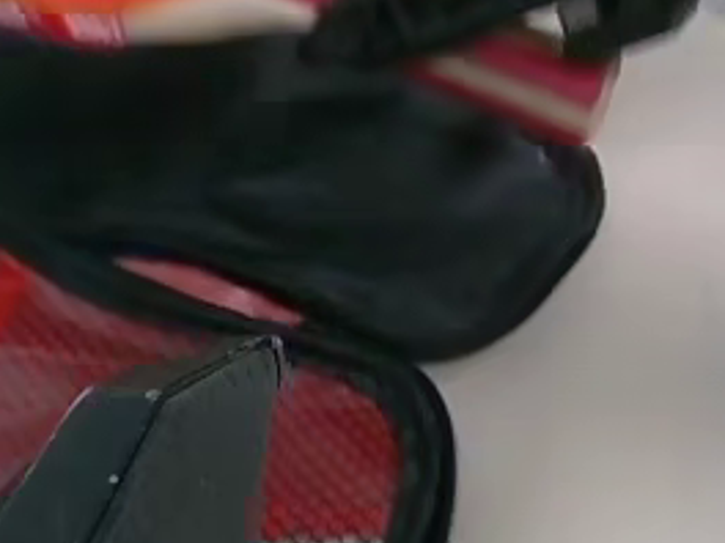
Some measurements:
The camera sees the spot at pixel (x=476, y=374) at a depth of 0.288 metres.
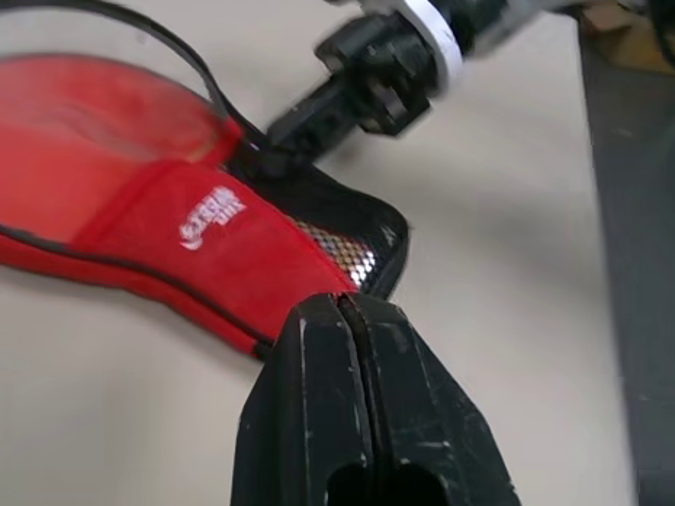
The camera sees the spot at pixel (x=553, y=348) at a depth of 0.293 metres.
